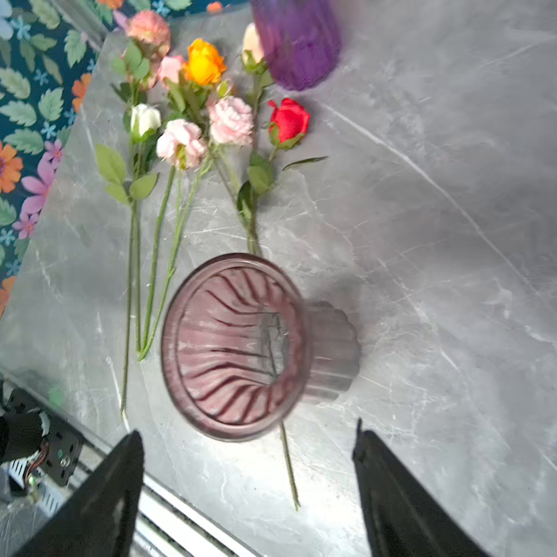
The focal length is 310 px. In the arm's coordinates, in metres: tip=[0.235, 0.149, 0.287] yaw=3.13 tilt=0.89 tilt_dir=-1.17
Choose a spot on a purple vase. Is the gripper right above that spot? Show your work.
Purple vase: at (296, 26)
Where the gripper would land: (362, 398)
Error right in the image ≈ -0.016 m
Error up in the image ≈ 0.398 m
Image right, in the arm's axes = (cos(yaw), sin(yaw)) = (cos(3.13), sin(3.13)) = (-1.000, 0.012)
Image up, in the arm's axes = (-sin(yaw), cos(yaw)) = (-0.012, -1.000)
Move = error right · image right + error up · image up = -0.016 · (-1.000, 0.012) + 0.398 · (-0.012, -1.000) = (0.011, -0.398) m
Target = tip + move = (0.235, 0.149) + (0.011, -0.398) = (0.246, -0.249) m
Length of the move = √(0.011² + (-0.398)²) = 0.398 m
Lined up (within 0.02 m)? 0.398 ≥ 0.02, so no
